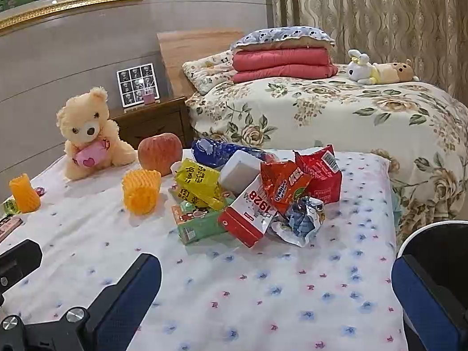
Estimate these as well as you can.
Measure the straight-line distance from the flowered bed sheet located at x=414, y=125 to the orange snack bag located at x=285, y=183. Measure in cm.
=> Just about 71.7 centimetres.
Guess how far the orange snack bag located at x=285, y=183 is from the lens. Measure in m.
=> Around 0.316 metres.
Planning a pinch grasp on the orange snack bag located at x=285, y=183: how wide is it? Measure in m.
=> It measures about 0.061 metres.
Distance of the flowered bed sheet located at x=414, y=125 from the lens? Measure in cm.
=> Approximately 83.5 centimetres.
